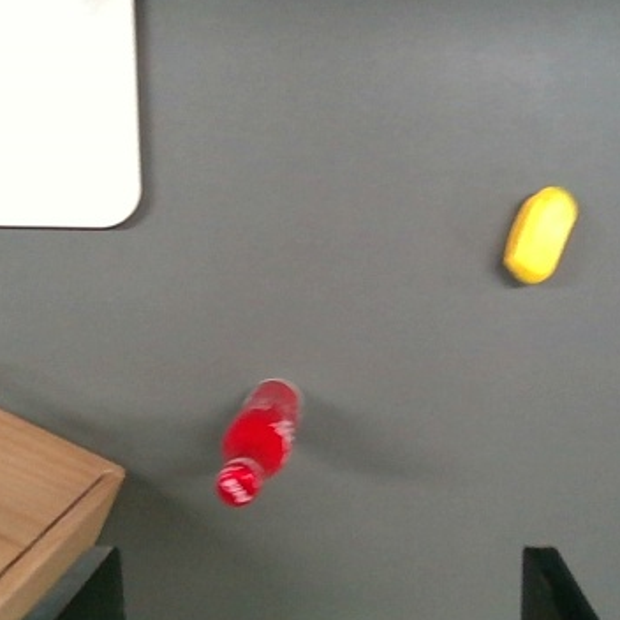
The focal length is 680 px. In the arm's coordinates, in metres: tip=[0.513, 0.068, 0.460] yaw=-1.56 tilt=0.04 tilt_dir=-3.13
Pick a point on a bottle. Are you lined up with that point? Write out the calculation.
Bottle: pixel (261, 434)
Going straight down, the gripper lands at: (348, 297)
Gap right in the image ≈ -0.065 m
Gap up in the image ≈ -0.086 m
Image right, in the arm's axes = (cos(yaw), sin(yaw)) = (cos(-1.56), sin(-1.56)) = (0.011, -1.000)
Image up, in the arm's axes = (-sin(yaw), cos(yaw)) = (1.000, 0.011)
Move = gap right × image right + gap up × image up = -0.065 × (0.011, -1.000) + (-0.086) × (1.000, 0.011) = (-0.087, 0.064) m
New position = tip + move = (0.513, 0.068) + (-0.087, 0.064) = (0.426, 0.132) m
Length of the move = √((-0.087)² + 0.064²) = 0.108 m
Lined up (within 0.02 m)? 0.108 ≥ 0.02, so no
